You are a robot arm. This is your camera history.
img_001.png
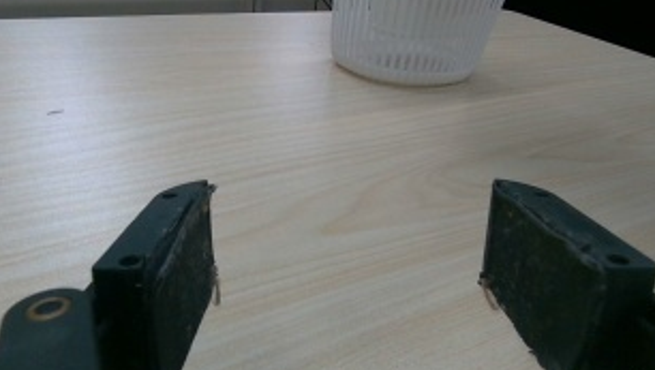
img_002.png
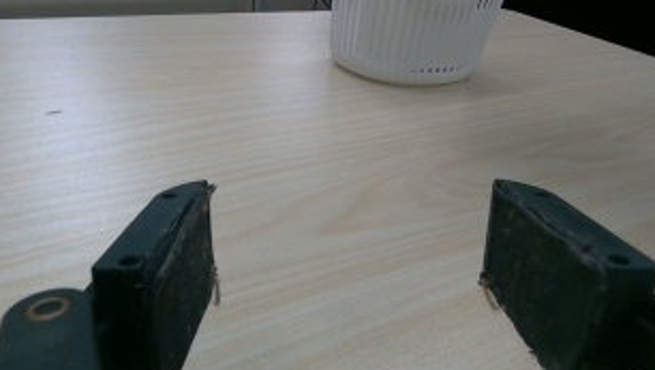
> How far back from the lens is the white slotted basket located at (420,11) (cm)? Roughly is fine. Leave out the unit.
33
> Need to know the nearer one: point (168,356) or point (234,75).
point (168,356)
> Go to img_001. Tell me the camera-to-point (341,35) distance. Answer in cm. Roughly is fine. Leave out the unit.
35
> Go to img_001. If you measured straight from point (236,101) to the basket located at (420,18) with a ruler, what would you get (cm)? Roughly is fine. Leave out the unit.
14
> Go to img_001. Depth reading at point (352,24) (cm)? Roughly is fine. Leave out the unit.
34
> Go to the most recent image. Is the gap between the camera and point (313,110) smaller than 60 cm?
yes
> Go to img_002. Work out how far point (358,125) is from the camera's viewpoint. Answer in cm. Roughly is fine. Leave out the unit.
30
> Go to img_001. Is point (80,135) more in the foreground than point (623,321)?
no
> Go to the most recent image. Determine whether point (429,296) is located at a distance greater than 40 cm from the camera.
no
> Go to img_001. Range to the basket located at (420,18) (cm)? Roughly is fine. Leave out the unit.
33
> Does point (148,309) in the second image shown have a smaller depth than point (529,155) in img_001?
yes
